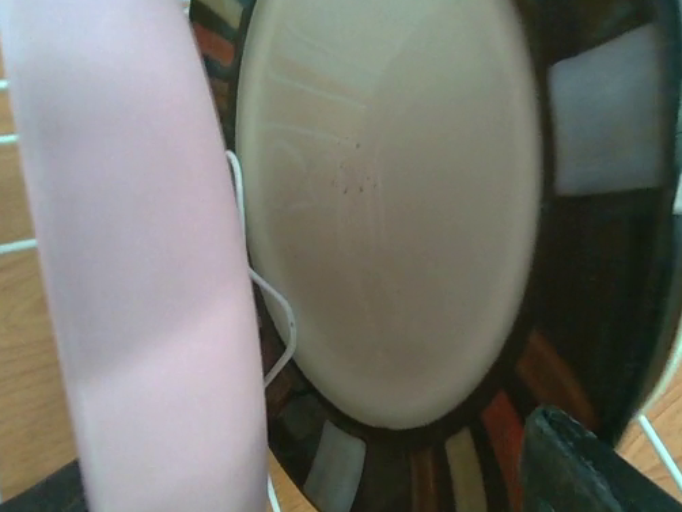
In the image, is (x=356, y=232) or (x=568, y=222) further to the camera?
(x=356, y=232)

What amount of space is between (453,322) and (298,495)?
137 millimetres

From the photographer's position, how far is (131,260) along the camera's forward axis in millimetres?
69

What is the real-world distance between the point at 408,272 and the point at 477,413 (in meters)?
0.041

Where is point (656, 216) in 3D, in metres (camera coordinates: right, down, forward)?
(0.048, -0.006, 0.078)

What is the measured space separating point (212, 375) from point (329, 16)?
127 mm

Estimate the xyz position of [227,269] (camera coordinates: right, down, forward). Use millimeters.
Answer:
(-17, 2, 81)

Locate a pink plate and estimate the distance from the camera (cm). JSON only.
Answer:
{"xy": [132, 261], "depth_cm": 6.9}

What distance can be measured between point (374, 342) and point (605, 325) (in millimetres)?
83

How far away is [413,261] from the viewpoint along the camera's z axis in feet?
0.467

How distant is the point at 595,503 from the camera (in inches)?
2.73

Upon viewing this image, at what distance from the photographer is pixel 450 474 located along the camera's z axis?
0.428 feet

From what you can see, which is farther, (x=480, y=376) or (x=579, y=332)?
(x=480, y=376)

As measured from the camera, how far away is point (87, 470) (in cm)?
6.6

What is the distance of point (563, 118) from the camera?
0.302 ft

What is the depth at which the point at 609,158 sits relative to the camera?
84mm

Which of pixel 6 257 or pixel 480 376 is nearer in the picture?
pixel 480 376

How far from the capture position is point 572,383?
96 millimetres
